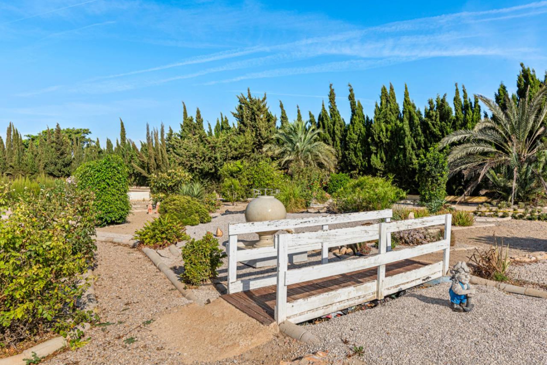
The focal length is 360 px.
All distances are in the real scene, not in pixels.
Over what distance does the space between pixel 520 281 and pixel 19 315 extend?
249 inches

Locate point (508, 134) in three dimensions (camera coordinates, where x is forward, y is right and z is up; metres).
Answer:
(16.14, 10.49, 2.12)

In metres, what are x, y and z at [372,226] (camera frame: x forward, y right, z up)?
(5.25, 1.43, -0.64)

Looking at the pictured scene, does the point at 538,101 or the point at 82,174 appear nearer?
the point at 82,174

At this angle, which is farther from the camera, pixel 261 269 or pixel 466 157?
pixel 466 157

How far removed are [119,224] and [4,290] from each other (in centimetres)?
868

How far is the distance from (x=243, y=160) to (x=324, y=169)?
564 centimetres

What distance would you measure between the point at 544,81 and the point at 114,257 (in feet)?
63.0

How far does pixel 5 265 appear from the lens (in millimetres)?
3227

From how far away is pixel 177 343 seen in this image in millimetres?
3695

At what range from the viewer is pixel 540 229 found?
32.6 ft

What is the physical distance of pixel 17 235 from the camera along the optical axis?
3.52 metres

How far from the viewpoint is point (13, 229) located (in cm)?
354

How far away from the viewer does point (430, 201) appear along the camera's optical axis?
13461 millimetres

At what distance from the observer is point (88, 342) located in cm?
375

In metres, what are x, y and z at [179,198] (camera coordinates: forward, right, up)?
(11.41, -2.95, -0.50)

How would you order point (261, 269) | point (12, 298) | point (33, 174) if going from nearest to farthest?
point (12, 298) < point (261, 269) < point (33, 174)

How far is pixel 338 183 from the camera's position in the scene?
63.5ft

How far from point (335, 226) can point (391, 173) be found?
11.6 metres

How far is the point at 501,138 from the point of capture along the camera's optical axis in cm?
1573

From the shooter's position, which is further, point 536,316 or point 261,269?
point 261,269

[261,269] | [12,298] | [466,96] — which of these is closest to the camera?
[12,298]

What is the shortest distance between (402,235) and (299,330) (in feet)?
17.9
